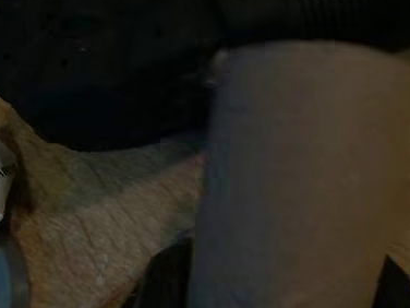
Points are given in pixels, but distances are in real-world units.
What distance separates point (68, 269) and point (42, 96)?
2.01 inches

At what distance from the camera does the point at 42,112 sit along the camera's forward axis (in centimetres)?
11.8

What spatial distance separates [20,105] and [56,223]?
0.130 feet

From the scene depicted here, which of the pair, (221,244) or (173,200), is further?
(173,200)

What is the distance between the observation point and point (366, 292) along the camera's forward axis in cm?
7.1

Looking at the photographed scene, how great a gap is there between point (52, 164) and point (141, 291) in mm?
82

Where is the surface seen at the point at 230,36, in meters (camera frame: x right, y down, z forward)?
(0.006, -0.025, 0.097)

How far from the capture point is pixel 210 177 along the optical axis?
0.077 metres

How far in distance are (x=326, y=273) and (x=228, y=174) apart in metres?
0.023

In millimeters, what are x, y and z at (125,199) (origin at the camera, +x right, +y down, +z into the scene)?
(-23, 14, 132)

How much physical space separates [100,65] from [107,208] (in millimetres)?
45

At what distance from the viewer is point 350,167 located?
7.1 centimetres

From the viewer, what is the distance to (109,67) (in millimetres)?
109

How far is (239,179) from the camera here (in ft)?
0.235

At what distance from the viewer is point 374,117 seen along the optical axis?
0.236 ft

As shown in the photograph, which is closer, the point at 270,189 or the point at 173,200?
the point at 270,189

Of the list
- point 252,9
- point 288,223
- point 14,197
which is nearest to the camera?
point 288,223

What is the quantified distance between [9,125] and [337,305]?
134 mm

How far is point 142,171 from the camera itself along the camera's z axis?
0.438 ft

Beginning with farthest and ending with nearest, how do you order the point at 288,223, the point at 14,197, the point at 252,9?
the point at 14,197 > the point at 252,9 > the point at 288,223

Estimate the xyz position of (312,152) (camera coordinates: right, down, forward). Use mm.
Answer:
(17, 0, 69)

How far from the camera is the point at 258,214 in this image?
7.0cm

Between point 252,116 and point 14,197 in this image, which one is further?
point 14,197
